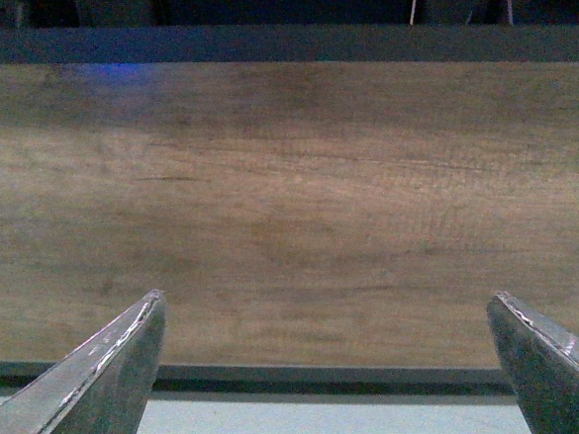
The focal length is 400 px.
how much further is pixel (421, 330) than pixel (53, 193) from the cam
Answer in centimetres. ~9 centimetres.
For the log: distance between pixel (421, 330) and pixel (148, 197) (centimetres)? ~37 centimetres.
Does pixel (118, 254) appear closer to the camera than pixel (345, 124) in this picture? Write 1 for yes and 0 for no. 0
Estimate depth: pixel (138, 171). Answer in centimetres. ~40 centimetres.
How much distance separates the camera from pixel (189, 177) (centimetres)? ~40 centimetres.
